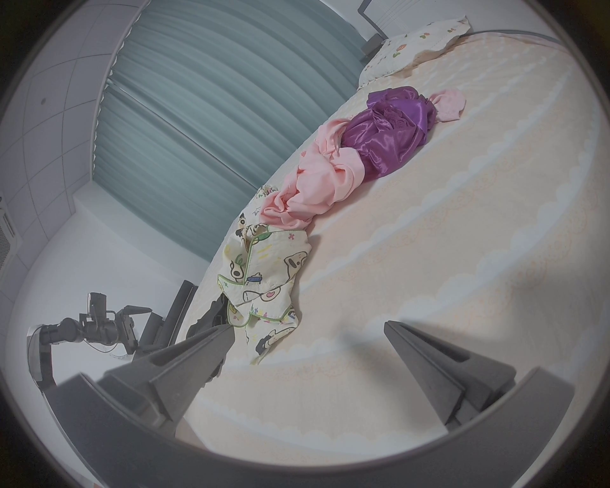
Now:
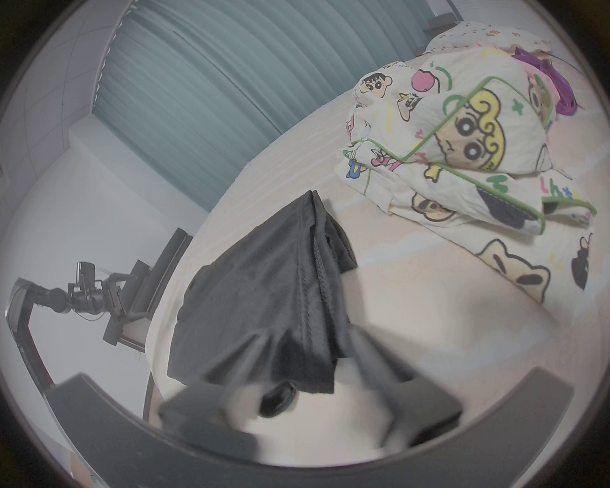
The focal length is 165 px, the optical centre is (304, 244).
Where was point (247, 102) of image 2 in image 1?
[224, 167]
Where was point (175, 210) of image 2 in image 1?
[180, 264]
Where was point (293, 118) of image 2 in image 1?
[264, 174]
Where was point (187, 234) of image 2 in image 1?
[193, 285]
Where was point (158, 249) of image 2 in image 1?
[168, 301]
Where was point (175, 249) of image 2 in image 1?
[184, 299]
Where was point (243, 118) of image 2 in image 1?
[224, 180]
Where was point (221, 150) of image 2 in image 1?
[211, 209]
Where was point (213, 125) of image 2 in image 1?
[200, 189]
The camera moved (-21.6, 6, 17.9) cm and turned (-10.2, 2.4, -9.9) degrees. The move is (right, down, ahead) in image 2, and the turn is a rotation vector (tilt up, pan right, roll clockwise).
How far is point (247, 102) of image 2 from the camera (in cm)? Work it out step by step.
Match in image 1: (224, 167)
Lens distortion: too large to triangulate
Depth ~ 113.3 cm
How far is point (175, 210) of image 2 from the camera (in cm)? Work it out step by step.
Match in image 1: (180, 264)
Lens distortion: too large to triangulate
Depth ~ 186.7 cm
